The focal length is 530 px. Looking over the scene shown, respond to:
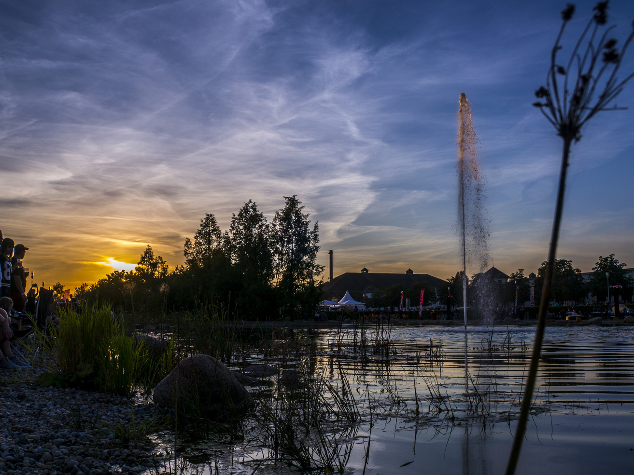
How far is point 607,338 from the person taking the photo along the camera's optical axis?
19669 millimetres

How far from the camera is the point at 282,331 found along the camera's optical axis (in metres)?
10.1

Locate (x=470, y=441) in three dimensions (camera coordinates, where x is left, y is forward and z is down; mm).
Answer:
(-1494, 5163, 1988)

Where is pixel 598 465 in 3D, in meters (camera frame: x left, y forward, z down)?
(-2.33, 4.40, 1.89)

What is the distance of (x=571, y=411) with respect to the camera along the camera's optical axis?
6373 mm

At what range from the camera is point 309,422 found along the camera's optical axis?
18.1 ft

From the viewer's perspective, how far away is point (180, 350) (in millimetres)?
9346

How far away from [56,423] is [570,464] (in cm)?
466

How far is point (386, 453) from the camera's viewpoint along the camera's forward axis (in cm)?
484

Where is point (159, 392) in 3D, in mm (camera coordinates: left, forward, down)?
(1944, 6454, 1911)

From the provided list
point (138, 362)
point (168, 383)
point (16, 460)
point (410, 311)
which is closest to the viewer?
point (16, 460)

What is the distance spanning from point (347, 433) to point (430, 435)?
0.85 m

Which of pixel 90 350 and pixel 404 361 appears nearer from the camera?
pixel 90 350

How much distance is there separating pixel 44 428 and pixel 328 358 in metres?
8.23

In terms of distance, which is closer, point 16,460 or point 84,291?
point 16,460

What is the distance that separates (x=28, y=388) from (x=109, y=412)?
1.43 meters

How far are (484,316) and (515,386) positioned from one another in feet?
92.6

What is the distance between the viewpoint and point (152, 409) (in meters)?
6.37

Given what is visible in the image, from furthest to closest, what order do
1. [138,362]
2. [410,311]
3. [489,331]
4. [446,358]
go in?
[410,311] > [489,331] > [446,358] > [138,362]

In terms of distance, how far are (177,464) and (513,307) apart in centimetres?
5851

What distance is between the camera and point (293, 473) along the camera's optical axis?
4.25 meters

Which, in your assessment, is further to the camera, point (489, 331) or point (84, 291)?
point (489, 331)

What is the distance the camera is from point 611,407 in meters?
6.53
